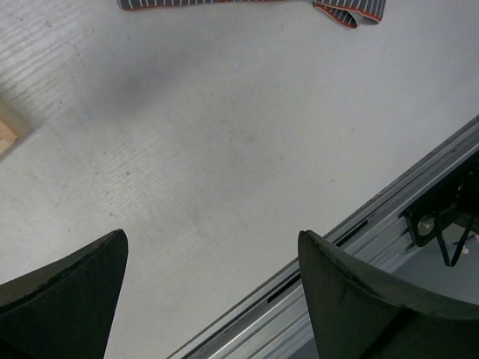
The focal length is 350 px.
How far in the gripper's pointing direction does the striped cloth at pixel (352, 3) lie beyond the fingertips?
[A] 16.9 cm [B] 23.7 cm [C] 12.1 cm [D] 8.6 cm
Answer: [B]
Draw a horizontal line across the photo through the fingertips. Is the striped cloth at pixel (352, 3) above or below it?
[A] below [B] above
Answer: [B]
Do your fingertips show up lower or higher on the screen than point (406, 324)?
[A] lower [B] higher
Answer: [B]
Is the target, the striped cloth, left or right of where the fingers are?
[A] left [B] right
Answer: [B]
